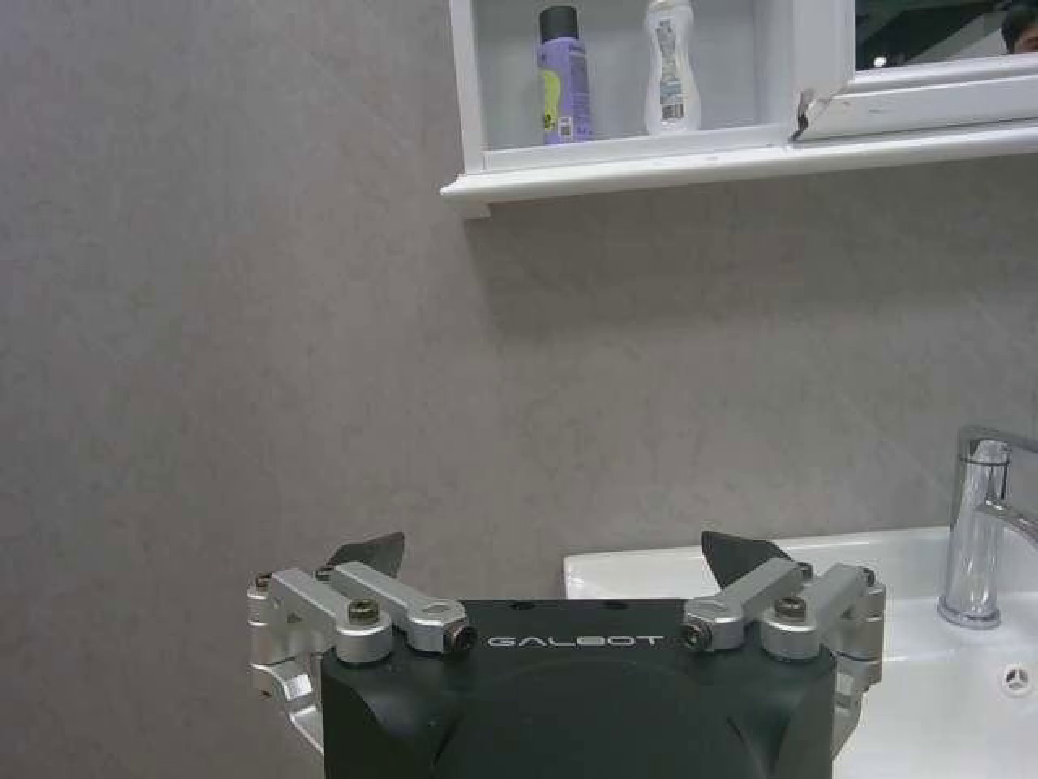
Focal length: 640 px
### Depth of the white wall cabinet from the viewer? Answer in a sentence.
The white wall cabinet has a depth from the camera of 545 millimetres.

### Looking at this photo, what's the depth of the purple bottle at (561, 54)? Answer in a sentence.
The scene depth at the purple bottle at (561, 54) is 550 millimetres.

